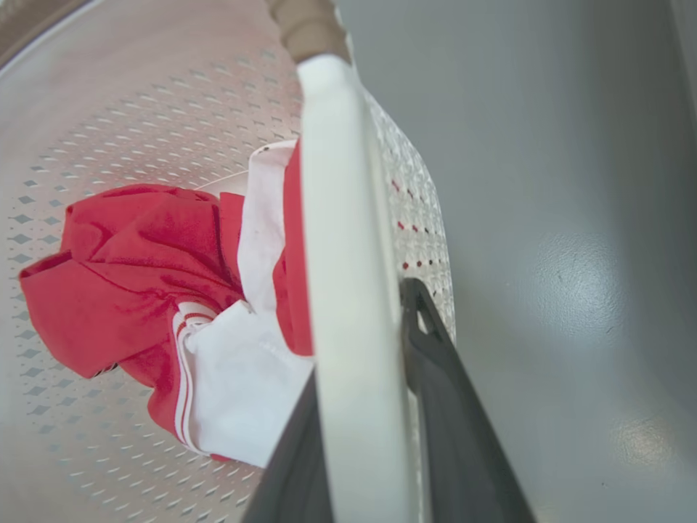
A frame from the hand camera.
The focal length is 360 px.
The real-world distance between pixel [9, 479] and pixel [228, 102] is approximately 9 inches.
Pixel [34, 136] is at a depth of 7 inches.
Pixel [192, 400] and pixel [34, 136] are 6 inches apart.
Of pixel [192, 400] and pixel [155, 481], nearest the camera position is pixel [192, 400].
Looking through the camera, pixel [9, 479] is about 8 inches away.
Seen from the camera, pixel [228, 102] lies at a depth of 7 inches.
